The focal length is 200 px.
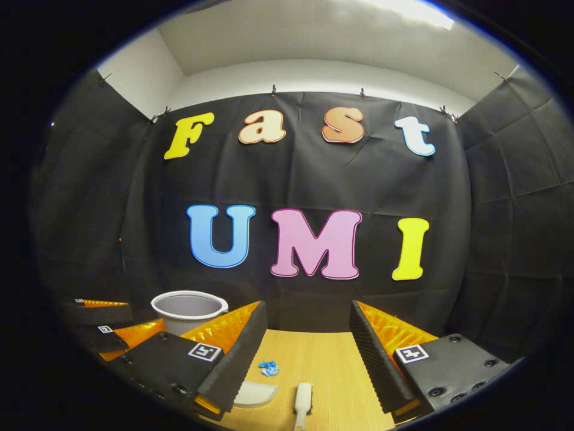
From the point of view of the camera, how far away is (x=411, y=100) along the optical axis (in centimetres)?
82.9

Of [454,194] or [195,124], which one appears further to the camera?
[195,124]

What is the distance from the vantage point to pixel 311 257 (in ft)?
2.307

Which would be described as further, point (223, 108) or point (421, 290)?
point (223, 108)

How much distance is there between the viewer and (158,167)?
0.864 meters

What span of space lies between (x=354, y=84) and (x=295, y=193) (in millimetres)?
930

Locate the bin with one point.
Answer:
(189, 308)

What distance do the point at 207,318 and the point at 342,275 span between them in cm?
51.3

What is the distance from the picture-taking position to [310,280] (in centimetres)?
69.8

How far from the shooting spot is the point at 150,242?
79.7 centimetres

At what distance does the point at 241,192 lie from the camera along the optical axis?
2.582ft

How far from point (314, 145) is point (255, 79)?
800 millimetres

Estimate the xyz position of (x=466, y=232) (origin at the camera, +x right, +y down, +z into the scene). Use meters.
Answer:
(0.855, 0.087, 0.613)

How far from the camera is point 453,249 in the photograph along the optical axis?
2.020 ft

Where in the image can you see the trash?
[268,370]

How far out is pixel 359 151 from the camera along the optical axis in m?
0.750

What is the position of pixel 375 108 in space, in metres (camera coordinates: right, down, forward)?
(0.451, -0.659, 0.798)

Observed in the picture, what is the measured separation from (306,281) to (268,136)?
731 mm
